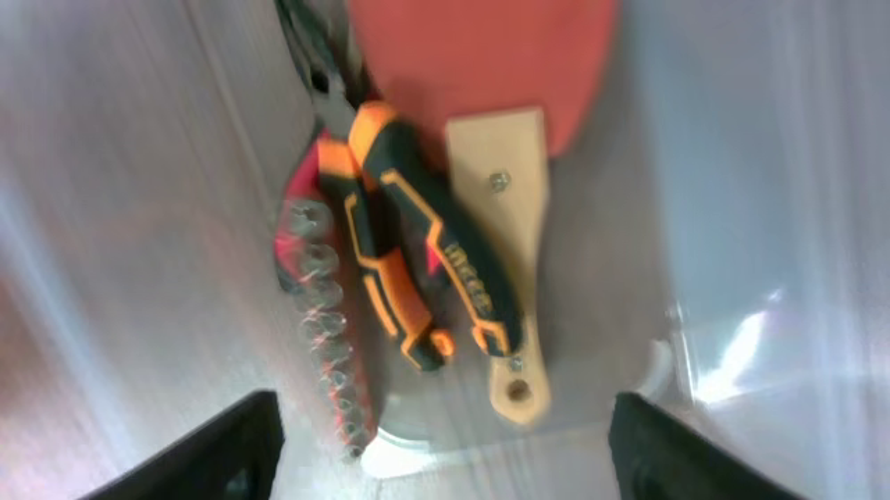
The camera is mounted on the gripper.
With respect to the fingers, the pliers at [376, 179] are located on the left.
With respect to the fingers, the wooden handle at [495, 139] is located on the right.
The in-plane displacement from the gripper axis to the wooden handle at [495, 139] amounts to 0.020 m to the right and 0.038 m up.
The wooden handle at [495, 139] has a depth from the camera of 0.169 m.
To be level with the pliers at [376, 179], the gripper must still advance 0.089 m.
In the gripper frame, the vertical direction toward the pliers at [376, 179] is up.
